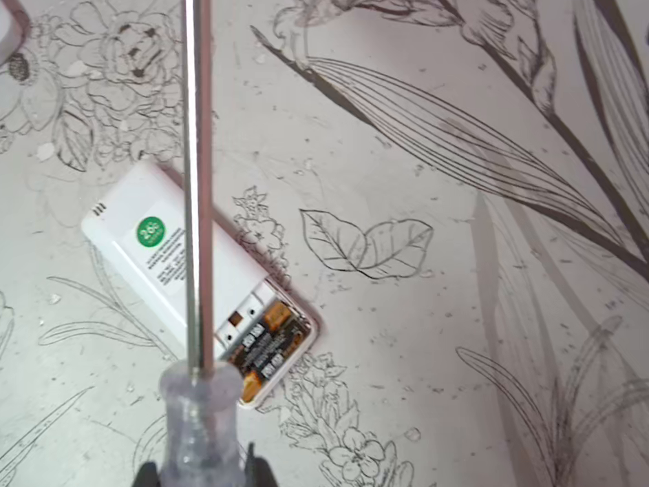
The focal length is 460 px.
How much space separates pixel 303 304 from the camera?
24.6 centimetres

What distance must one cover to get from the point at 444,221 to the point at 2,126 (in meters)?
0.270

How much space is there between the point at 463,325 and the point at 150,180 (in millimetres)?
171

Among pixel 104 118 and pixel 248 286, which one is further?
pixel 104 118

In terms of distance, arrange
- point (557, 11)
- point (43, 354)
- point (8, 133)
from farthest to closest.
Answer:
point (557, 11) → point (8, 133) → point (43, 354)

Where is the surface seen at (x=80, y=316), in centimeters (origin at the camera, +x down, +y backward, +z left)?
(3.8, -23.3, 13.3)

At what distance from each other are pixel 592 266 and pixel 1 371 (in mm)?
303

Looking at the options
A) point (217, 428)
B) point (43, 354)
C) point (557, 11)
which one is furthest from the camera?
point (557, 11)

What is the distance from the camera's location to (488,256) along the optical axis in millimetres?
260

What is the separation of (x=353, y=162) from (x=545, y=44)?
122mm

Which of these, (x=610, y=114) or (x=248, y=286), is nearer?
(x=248, y=286)

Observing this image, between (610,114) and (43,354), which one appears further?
(610,114)

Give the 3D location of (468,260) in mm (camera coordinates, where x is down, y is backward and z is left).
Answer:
(7, -258, -66)

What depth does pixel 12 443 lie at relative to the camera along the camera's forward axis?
8.39 inches

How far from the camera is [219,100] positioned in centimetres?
27.2

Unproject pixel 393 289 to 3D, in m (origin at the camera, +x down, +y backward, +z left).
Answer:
(0.021, -0.251, -0.031)

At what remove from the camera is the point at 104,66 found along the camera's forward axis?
273 millimetres

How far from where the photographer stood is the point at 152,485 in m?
0.076

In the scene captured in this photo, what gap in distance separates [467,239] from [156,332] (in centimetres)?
16.5

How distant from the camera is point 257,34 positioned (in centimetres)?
28.5

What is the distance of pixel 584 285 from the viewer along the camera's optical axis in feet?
0.853

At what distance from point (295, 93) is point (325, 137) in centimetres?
3.2

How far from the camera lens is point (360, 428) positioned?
0.233m
